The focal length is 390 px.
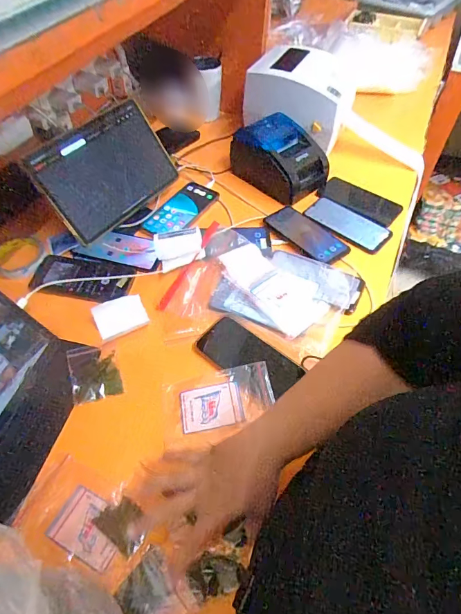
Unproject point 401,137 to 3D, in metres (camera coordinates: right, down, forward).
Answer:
(0.645, -0.637, 1.453)

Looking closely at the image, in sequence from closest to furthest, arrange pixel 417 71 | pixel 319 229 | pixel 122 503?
pixel 122 503
pixel 319 229
pixel 417 71

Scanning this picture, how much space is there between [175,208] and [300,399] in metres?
0.494

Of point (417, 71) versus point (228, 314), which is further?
point (417, 71)

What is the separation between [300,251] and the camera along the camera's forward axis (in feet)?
2.310

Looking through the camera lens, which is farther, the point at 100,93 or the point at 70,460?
the point at 100,93

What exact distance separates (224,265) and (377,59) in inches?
36.03

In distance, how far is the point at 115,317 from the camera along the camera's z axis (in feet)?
2.019

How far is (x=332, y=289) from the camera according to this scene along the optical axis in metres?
0.642

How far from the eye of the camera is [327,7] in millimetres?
1738

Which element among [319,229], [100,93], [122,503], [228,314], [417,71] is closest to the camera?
[122,503]

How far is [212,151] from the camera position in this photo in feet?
3.042

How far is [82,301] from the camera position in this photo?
65.8 cm

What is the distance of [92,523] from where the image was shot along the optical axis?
455mm

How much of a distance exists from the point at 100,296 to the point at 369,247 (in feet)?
1.603

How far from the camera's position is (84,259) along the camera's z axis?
0.707 m

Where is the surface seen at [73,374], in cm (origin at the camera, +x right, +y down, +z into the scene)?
(-23.1, 9.9, 56.8)

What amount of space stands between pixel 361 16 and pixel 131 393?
139.0cm

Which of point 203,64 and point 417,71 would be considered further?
point 417,71

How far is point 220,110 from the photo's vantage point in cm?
109.4

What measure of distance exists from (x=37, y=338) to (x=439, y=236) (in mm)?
1653

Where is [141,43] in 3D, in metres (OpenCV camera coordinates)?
(-0.195, -0.578, 0.844)

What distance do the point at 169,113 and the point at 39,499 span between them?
1024 millimetres
